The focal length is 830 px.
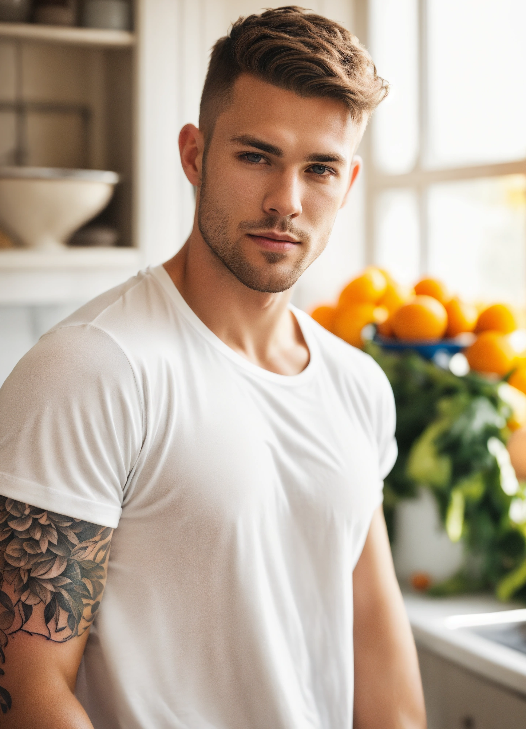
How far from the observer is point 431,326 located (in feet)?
5.38

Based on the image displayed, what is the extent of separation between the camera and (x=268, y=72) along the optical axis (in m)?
0.93

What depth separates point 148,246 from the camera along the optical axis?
1895 millimetres

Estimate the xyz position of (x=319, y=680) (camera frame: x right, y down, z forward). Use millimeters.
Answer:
(71, 396, 1036)

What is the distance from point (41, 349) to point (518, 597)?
1124mm

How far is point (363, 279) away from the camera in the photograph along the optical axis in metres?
1.85

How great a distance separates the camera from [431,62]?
217 centimetres

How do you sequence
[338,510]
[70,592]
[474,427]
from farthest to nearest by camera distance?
[474,427], [338,510], [70,592]

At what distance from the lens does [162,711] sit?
35.6 inches

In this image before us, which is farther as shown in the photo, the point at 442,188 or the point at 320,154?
the point at 442,188

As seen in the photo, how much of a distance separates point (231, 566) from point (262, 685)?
15 cm

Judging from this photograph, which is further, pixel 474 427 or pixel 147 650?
pixel 474 427

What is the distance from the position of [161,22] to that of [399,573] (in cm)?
131

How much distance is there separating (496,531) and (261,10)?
52.7 inches

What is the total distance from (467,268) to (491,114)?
0.38 m

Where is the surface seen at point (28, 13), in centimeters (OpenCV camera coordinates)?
(-52, -78, 185)

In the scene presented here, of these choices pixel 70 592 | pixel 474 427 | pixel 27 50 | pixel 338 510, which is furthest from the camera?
pixel 27 50

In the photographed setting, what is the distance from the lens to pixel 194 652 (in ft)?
3.00

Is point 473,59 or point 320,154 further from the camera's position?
point 473,59

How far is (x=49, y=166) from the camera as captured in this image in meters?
2.01

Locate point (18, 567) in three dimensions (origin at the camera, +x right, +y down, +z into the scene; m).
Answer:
(-0.24, 0.20, 0.81)

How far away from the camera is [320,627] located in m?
1.02

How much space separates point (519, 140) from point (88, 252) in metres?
1.03
